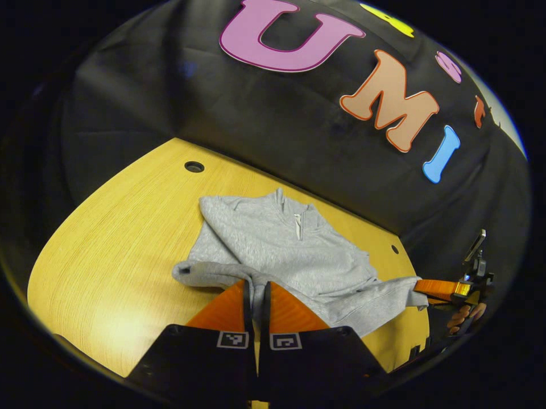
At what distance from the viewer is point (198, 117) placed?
37.9cm

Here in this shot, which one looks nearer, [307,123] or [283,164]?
[307,123]

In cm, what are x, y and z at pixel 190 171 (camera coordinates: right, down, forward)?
(-20.1, -9.4, 40.9)

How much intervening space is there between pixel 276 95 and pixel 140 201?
0.385 metres

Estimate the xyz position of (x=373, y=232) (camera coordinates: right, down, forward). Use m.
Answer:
(0.395, 0.119, 0.625)

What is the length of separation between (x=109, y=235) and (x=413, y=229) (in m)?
1.066

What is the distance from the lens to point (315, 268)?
0.303 metres

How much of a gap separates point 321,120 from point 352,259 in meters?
0.386

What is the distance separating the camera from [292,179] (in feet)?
1.793

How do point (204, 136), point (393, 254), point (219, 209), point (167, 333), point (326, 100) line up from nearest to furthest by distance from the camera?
point (167, 333) < point (219, 209) < point (326, 100) < point (204, 136) < point (393, 254)

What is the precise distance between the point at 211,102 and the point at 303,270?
17.71 inches

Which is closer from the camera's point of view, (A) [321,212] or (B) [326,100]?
(B) [326,100]

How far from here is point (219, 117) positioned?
1.255 ft

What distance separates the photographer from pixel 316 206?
1.812ft

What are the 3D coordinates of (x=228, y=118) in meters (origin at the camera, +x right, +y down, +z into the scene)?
(-0.103, -0.237, 0.385)

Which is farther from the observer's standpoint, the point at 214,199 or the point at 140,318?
the point at 214,199

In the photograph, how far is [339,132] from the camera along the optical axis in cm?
42.8

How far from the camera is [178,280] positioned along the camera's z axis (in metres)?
0.189

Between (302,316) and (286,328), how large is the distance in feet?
0.048

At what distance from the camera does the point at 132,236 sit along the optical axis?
22.1cm

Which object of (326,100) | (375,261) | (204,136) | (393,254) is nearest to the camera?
(326,100)

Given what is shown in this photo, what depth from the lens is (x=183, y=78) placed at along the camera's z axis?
0.287m

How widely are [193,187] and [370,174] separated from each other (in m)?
0.515
